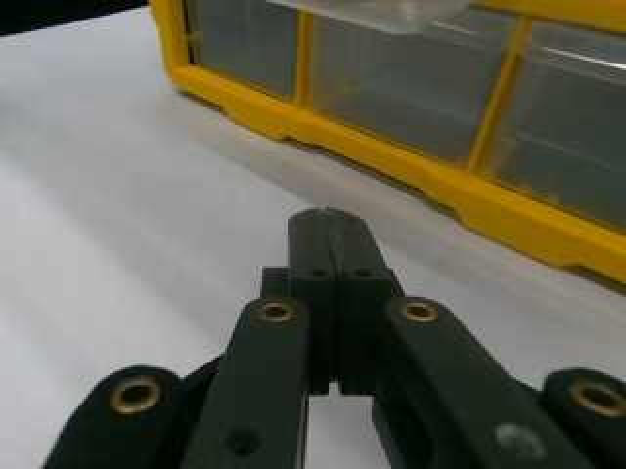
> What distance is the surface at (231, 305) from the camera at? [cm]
18.9 cm.
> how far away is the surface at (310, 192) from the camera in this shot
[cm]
26.0 cm.
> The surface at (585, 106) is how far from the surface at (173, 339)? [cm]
20.3 cm.
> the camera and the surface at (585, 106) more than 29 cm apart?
No.
